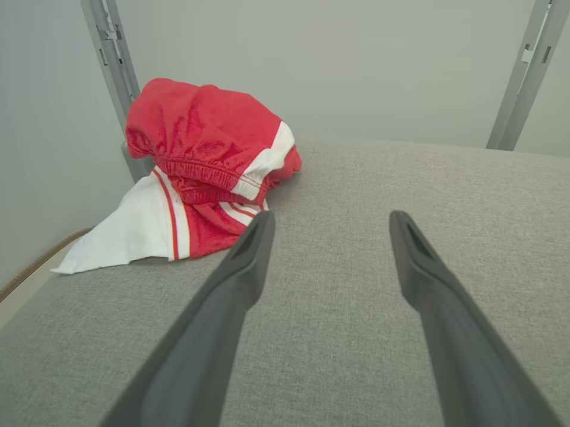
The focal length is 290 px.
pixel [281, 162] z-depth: 11.2 inches
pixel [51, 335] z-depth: 9.0 inches
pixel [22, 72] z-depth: 20.3 inches
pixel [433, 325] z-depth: 2.7 inches
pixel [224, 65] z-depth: 29.4 inches
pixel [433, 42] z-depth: 23.6 inches
